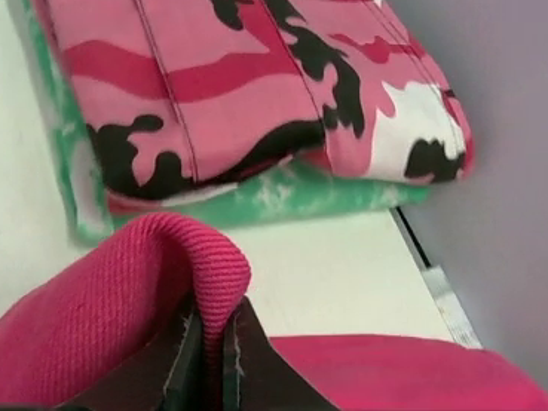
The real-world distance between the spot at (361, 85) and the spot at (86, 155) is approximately 16 centimetres.
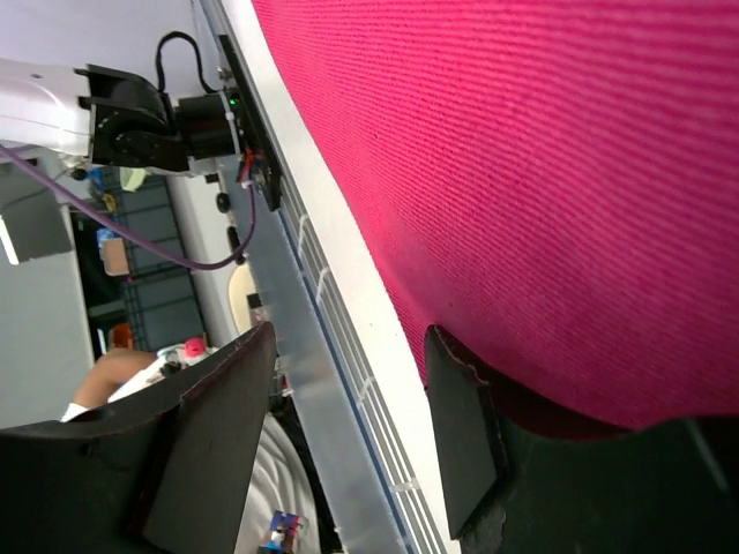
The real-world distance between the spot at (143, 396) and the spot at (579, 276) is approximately 8 centimetres.
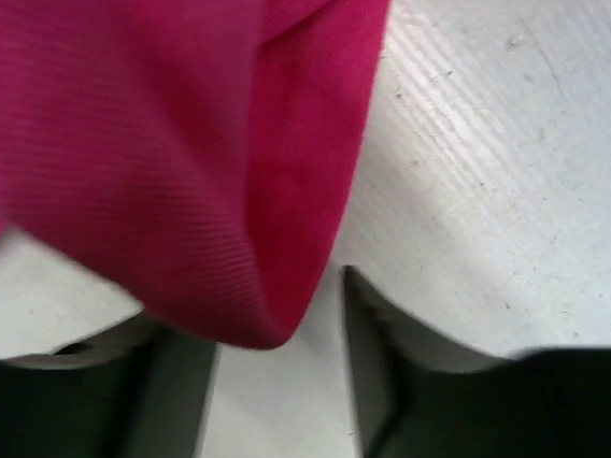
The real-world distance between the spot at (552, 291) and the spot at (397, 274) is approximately 6 centimetres.
